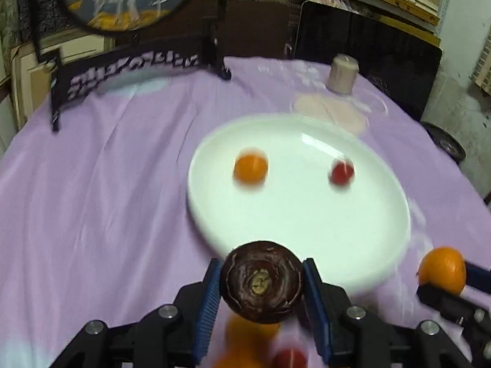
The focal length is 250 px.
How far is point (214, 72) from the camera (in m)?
0.533
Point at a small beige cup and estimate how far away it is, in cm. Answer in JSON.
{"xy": [342, 74], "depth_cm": 51.0}
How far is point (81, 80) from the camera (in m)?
0.364
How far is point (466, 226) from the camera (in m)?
0.305
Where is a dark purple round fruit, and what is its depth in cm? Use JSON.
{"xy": [260, 287], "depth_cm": 10.8}
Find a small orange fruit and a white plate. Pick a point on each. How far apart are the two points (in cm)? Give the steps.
Small orange fruit: pixel (250, 168), depth ≈ 27.3 cm
White plate: pixel (302, 227), depth ≈ 26.2 cm
Gap across the image ≈ 8.4 cm
Depth gap = 27.3 - 26.2 = 1.1 cm
Straight-line distance = √(gap across the image² + depth gap²) = √(8.4² + 1.1²) = 8.5 cm
